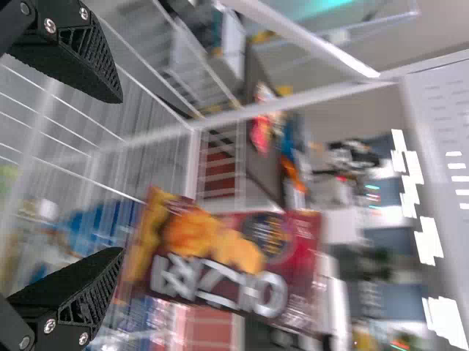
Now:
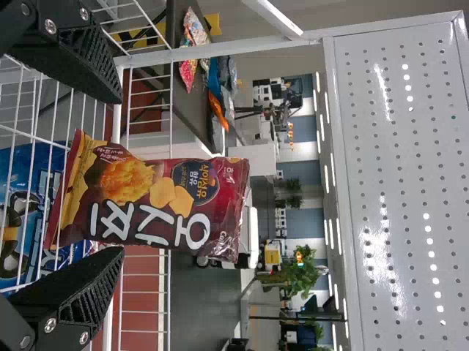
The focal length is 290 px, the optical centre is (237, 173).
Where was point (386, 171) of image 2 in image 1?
out of view
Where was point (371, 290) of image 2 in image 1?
out of view
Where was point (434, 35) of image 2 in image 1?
out of view
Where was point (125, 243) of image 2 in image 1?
[188, 304]
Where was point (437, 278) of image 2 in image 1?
out of view
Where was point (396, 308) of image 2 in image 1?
out of view
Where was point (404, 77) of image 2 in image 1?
out of view
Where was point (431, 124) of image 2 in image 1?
out of view
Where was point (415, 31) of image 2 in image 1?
out of view
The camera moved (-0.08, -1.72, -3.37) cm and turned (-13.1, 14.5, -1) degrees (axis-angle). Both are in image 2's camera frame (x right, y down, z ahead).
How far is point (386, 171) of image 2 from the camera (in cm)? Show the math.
Match in image 1: out of view, so can't triangulate
Estimated depth ≈ 38.3 cm
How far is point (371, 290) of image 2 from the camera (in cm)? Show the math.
Match in image 1: out of view, so can't triangulate
Estimated depth ≈ 35.7 cm
